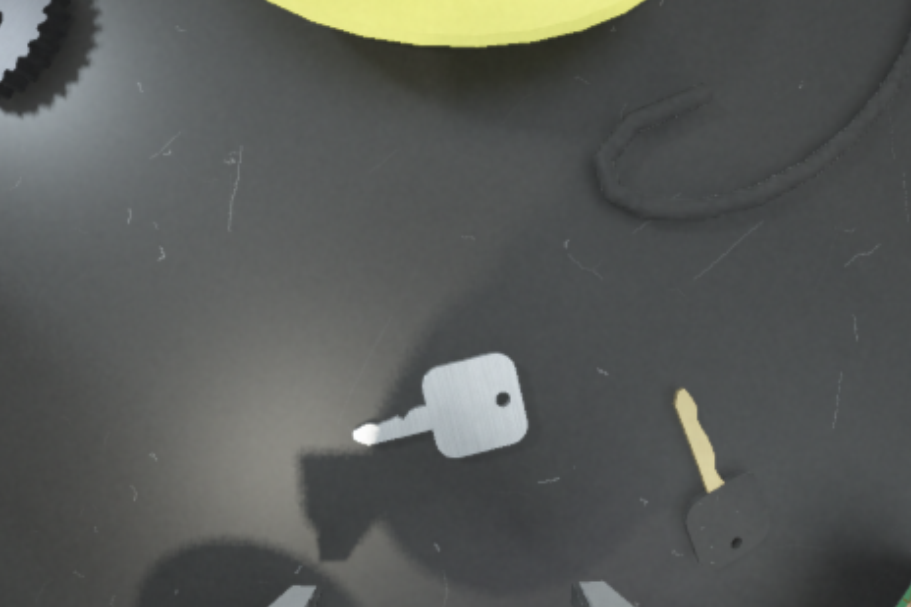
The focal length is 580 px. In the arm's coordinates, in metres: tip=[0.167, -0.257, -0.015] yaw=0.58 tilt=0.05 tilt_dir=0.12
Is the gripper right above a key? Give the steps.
Key: at (462, 407)
Spot straight below the gripper: (444, 565)
Error right in the picture ≈ 0.005 m
Error up in the picture ≈ 0.046 m
Picture right, in the arm's axes = (cos(yaw), sin(yaw)) = (cos(0.58), sin(0.58)) = (0.836, 0.548)
Picture up, in the arm's axes = (-sin(yaw), cos(yaw)) = (-0.548, 0.836)
Move = error right * picture right + error up * picture up = 0.005 * (0.836, 0.548) + 0.046 * (-0.548, 0.836) = (-0.021, 0.041) m
Target = tip + move = (0.167, -0.257) + (-0.021, 0.041) = (0.146, -0.216) m
Length of the move = sqrt((-0.021)^2 + 0.041^2) = 0.046 m
Lined up (within 0.02 m)? 0.046 >= 0.02, so no
